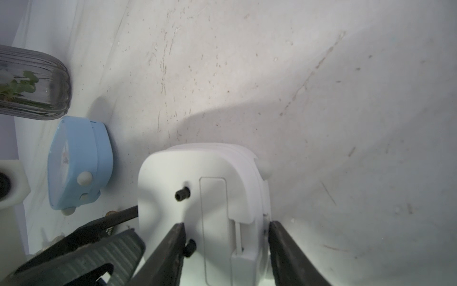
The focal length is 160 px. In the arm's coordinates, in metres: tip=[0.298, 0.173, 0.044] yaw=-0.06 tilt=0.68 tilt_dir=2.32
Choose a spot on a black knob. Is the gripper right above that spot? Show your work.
Black knob: at (182, 194)
Spot straight below the gripper: (226, 230)
Error right in the picture ≈ -0.018 m
Error up in the picture ≈ 0.022 m
Picture right, in the arm's axes = (cos(yaw), sin(yaw)) = (cos(-0.06), sin(-0.06)) = (0.998, -0.060)
Picture up, in the arm's axes = (-sin(yaw), cos(yaw)) = (0.060, 0.998)
Move = error right × picture right + error up × picture up = -0.018 × (0.998, -0.060) + 0.022 × (0.060, 0.998) = (-0.017, 0.023) m
Target = tip + move = (0.298, 0.173) + (-0.017, 0.023) = (0.281, 0.196) m
Length of the move = √((-0.017)² + 0.023²) = 0.029 m
Lined up (within 0.02 m)? 0.029 ≥ 0.02, so no
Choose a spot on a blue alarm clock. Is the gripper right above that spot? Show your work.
Blue alarm clock: at (79, 163)
Spot straight below the gripper: (226, 230)
Error right in the picture ≈ -0.169 m
Error up in the picture ≈ 0.024 m
Picture right, in the arm's axes = (cos(yaw), sin(yaw)) = (cos(-0.06), sin(-0.06)) = (0.998, -0.060)
Picture up, in the arm's axes = (-sin(yaw), cos(yaw)) = (0.060, 0.998)
Move = error right × picture right + error up × picture up = -0.169 × (0.998, -0.060) + 0.024 × (0.060, 0.998) = (-0.167, 0.034) m
Target = tip + move = (0.298, 0.173) + (-0.167, 0.034) = (0.131, 0.207) m
Length of the move = √((-0.167)² + 0.034²) = 0.170 m
Lined up (within 0.02 m)? 0.170 ≥ 0.02, so no
